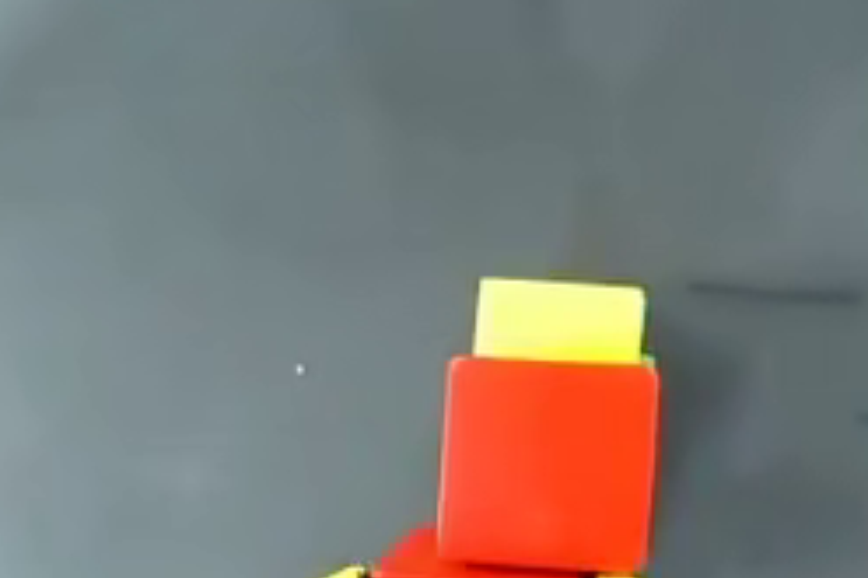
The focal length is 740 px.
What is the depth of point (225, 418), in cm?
23.5
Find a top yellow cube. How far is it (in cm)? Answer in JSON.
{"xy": [530, 317], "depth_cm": 13.4}
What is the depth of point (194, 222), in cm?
24.4
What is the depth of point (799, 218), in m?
0.21
